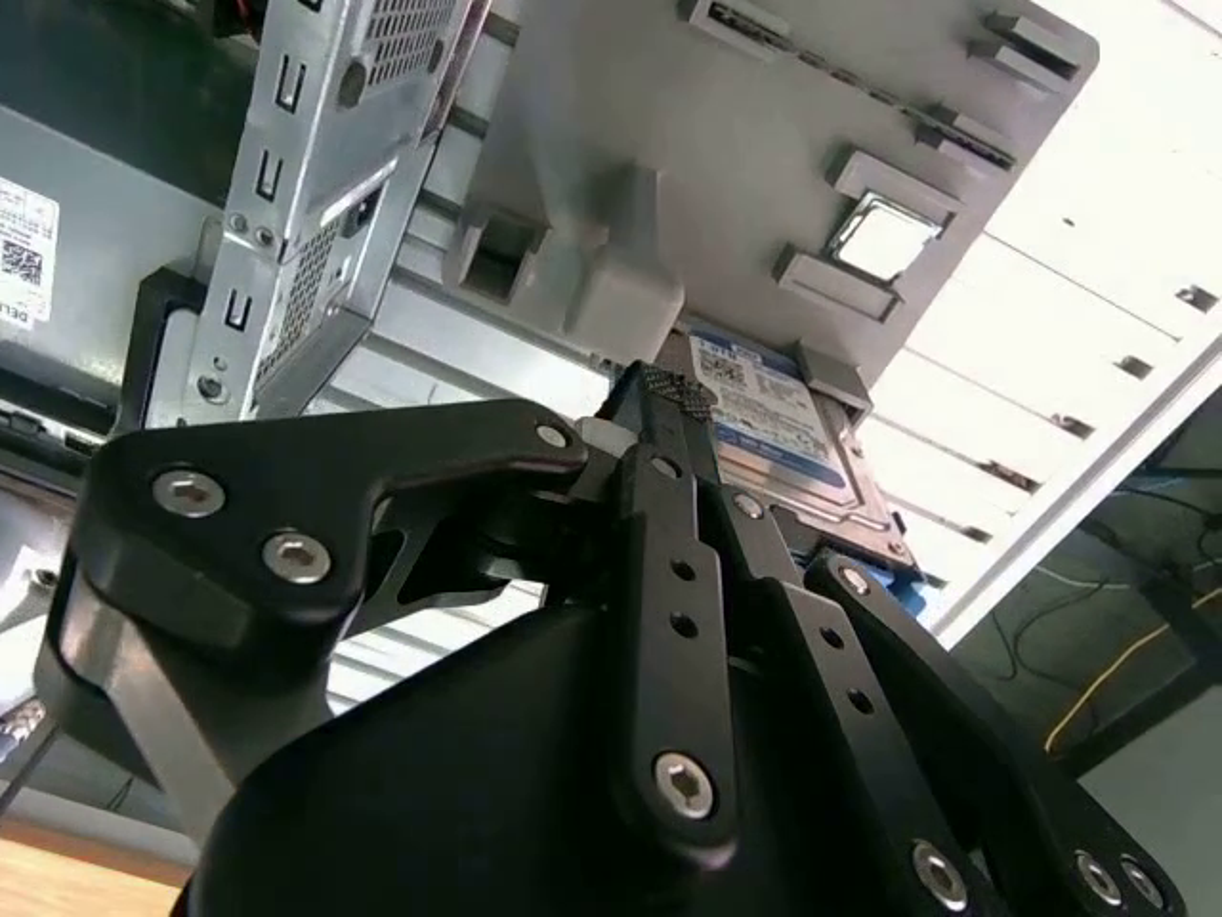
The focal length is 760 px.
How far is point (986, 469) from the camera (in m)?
0.417
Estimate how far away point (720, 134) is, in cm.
32.1
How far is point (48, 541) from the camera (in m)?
0.441
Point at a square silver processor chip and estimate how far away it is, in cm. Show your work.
Pixel: (881, 239)
Edges: (846, 221), (918, 257)
Span in pixels = √((918 - 846)² + (257 - 221)²) = 80 px
Physical span ≈ 3.7 cm
Depth = focal length · physical span / span in pixels = 760 · 3.7 / 80 = 35.1 cm
